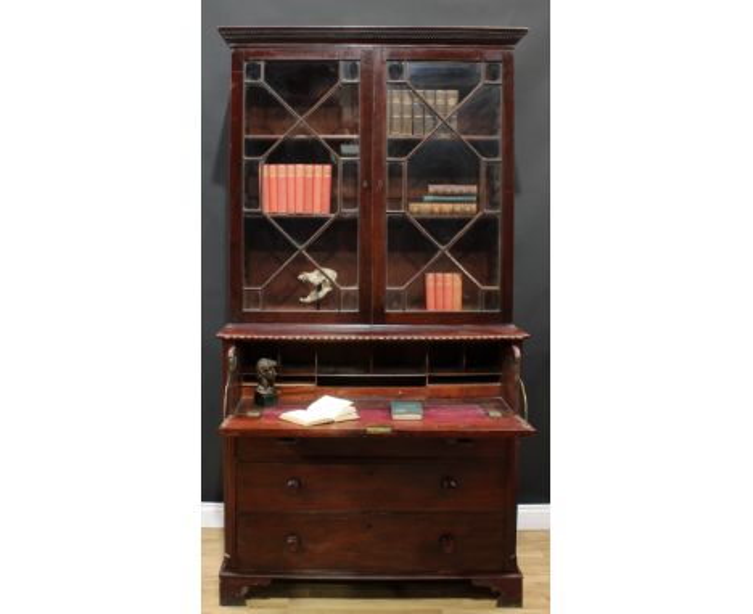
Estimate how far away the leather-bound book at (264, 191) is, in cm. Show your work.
Edges: (264, 163), (264, 212)
Actual size ≈ 20.0 cm
Size in pixels = 212 - 163 = 49 px
Focal length ≈ 660 px
Depth = focal length * actual size / size in pixels = 660 * 20.0 / 49 = 269.4 cm
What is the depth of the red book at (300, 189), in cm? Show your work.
Edges: (300, 164), (299, 213)
Actual size ≈ 20.3 cm
Size in pixels = sqrt((300 - 299)^2 + (213 - 164)^2) = 49 px
Depth = focal length * actual size / size in pixels = 660 * 20.3 / 49 = 273.4 cm
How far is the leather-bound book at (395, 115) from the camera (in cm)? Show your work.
Edges: (394, 89), (394, 136)
Actual size ≈ 19.1 cm
Size in pixels = 136 - 89 = 47 px
Depth = focal length * actual size / size in pixels = 660 * 19.1 / 47 = 268.2 cm
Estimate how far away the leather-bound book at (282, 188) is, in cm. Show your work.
Edges: (283, 164), (282, 213)
Actual size ≈ 20.2 cm
Size in pixels = sqrt((283 - 282)^2 + (213 - 164)^2) = 49 px
Depth = focal length * actual size / size in pixels = 660 * 20.2 / 49 = 272.1 cm
